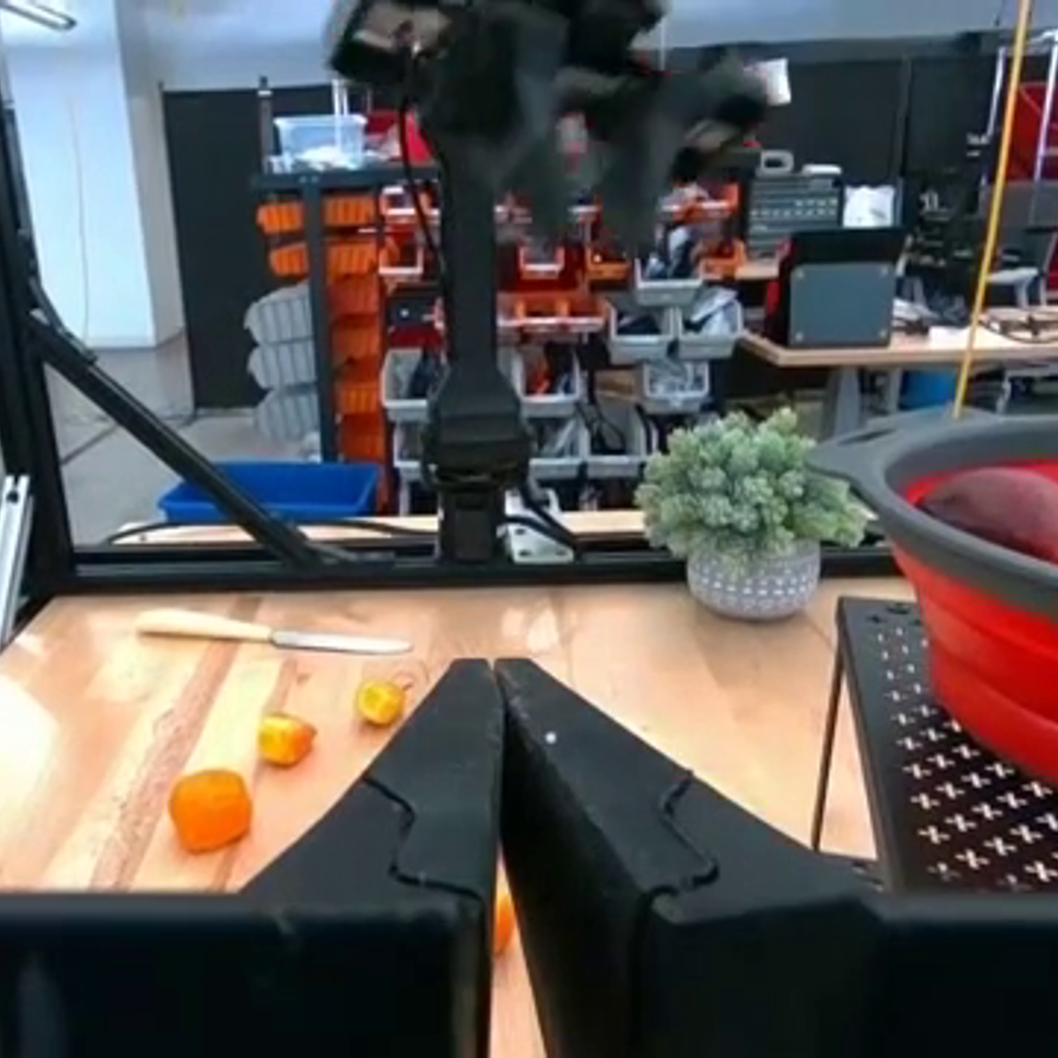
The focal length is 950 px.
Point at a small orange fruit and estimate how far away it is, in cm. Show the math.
Position in the image: (210, 806)
Opposite edges: (200, 771), (221, 848)
Apparent size = sqrt((221 - 200)^2 + (848 - 771)^2) = 80 px
Actual size: about 4.0 cm
Depth = focal length * actual size / apparent size = 950 * 4.0 / 80 = 47.5 cm
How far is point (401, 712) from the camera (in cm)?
59.6
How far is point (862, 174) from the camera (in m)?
4.46
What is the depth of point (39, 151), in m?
4.95
